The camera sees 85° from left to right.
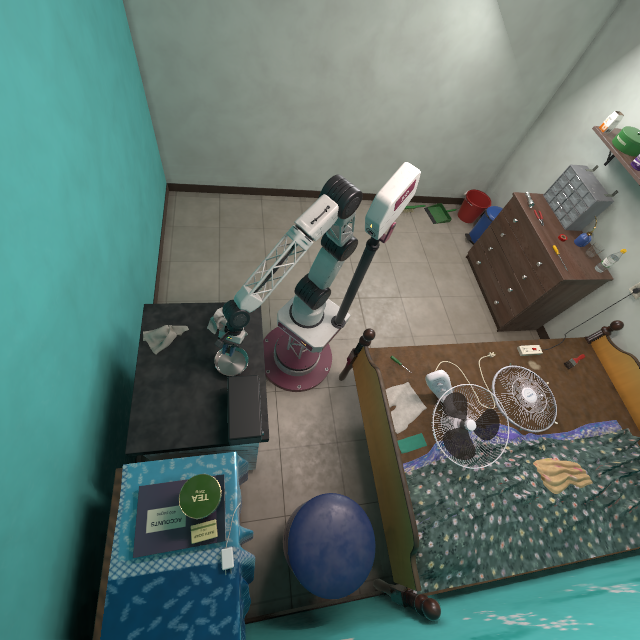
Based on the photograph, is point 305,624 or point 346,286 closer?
point 305,624

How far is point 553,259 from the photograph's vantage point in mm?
2567

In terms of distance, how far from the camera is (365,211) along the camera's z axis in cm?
368.7

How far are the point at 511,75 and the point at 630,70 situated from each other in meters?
0.770

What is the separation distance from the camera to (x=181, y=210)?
10.664 feet

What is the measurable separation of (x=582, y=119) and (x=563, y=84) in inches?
16.26

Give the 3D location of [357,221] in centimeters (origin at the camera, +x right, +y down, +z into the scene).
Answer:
(38.6, -101.3, 359.0)

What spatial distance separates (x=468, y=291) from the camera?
3.374 metres

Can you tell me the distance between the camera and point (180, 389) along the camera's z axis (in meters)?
1.517

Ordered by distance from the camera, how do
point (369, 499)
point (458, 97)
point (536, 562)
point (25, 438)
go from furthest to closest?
point (458, 97) > point (369, 499) > point (536, 562) > point (25, 438)

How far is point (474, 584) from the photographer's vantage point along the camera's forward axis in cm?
174.3

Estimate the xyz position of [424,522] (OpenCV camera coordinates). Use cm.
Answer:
(52.5, 101.7, 175.3)

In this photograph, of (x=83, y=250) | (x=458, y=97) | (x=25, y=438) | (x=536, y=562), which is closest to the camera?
(x=25, y=438)

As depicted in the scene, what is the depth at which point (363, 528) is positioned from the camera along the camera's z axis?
1612 mm

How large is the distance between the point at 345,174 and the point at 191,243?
1629 millimetres

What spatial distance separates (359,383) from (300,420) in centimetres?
55.0

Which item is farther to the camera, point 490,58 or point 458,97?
point 458,97

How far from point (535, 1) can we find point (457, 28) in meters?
0.530

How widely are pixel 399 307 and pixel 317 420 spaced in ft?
4.185

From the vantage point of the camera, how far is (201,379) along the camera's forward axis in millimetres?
1555

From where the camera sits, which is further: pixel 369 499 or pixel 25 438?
pixel 369 499

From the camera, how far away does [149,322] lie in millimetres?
1646

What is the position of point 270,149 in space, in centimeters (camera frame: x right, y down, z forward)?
(-44.2, -152.2, 311.7)
